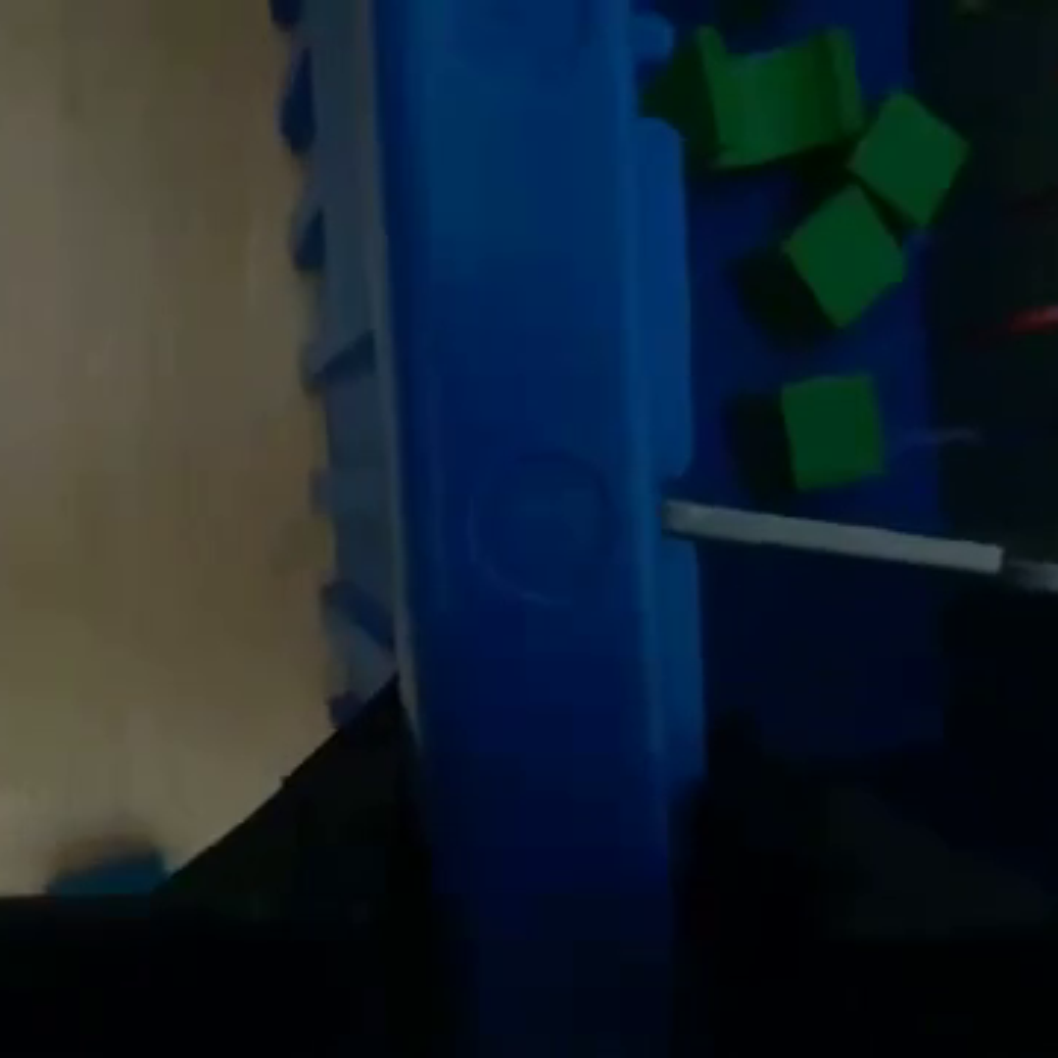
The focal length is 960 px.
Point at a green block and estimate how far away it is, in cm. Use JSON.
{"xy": [912, 151], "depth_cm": 23.0}
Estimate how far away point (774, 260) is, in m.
0.23
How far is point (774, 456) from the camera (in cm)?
23.0
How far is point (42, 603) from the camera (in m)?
0.23
